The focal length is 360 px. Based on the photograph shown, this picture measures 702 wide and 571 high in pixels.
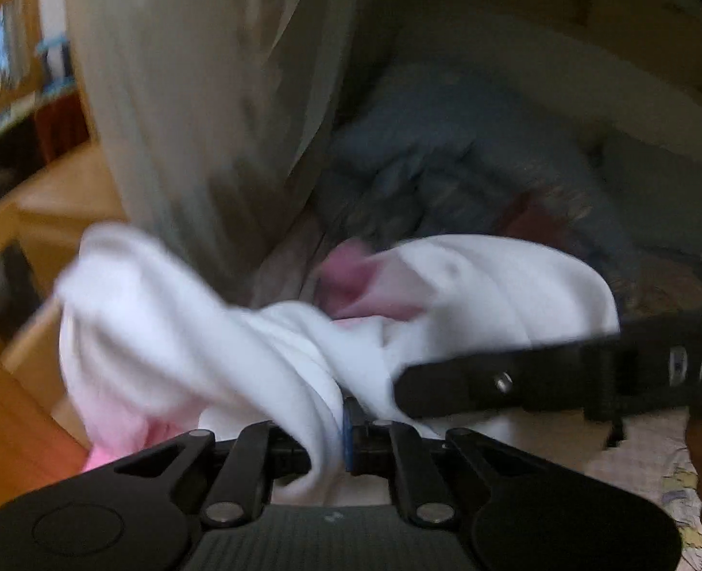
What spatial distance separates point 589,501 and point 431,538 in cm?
3.5

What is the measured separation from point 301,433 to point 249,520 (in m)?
0.05

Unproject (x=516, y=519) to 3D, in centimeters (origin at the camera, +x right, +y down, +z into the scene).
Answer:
(3.1, 4.2, 5.1)

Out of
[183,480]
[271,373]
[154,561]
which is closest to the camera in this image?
[154,561]

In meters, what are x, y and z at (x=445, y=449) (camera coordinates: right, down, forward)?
(0.026, 0.044, 0.089)

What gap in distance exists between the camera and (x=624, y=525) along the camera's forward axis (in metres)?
0.04

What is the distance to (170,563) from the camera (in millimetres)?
38

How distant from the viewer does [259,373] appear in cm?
11.0

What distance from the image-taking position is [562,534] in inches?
1.74

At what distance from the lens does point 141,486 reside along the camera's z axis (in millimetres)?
57

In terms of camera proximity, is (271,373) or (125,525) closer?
(125,525)

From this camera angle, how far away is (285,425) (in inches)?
4.04

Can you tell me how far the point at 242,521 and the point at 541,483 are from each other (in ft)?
0.20

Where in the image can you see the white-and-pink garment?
(221, 344)

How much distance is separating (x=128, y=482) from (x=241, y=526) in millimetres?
28

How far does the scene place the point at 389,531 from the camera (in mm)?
51

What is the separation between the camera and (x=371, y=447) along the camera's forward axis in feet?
0.32
